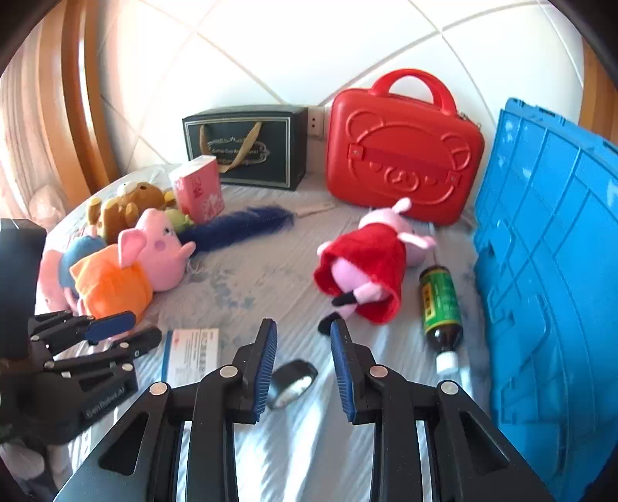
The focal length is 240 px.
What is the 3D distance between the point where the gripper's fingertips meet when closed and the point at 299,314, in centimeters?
16.5

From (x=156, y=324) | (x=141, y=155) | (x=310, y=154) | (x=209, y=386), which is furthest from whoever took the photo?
(x=141, y=155)

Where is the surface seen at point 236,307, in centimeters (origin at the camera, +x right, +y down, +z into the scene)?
(-8.7, 5.6, 29.6)

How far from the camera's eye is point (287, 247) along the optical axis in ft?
1.240

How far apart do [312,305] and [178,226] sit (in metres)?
0.251

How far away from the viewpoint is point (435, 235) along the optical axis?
0.408 meters

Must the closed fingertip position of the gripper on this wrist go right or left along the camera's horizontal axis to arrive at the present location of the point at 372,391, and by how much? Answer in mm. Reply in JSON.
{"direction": "right", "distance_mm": 22}

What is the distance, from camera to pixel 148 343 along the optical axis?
0.150 meters

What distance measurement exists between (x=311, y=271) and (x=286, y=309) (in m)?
0.074

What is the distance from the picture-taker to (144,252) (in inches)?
10.13

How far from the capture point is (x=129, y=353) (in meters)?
0.126

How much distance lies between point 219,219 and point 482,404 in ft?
1.567

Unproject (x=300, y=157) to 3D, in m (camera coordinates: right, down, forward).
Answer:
(-0.008, -0.239, 0.499)

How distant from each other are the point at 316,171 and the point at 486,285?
46.6 cm

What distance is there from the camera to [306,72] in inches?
16.25

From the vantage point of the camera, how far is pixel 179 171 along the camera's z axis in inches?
13.42

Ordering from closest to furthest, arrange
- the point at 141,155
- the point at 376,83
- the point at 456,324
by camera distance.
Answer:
the point at 456,324 → the point at 376,83 → the point at 141,155

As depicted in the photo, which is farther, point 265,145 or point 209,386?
point 265,145

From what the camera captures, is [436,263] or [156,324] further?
[436,263]

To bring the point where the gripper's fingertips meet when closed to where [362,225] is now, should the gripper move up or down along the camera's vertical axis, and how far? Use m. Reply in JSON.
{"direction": "up", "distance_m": 0.091}

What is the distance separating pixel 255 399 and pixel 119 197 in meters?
0.431

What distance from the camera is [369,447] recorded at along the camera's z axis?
177mm

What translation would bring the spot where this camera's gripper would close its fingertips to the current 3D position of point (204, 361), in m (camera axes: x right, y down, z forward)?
(-0.108, 0.068, 0.095)

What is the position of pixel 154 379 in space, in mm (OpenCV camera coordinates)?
(-175, 135, 214)

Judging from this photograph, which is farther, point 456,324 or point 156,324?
point 156,324

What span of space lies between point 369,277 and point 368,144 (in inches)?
9.70

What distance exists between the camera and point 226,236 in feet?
1.248
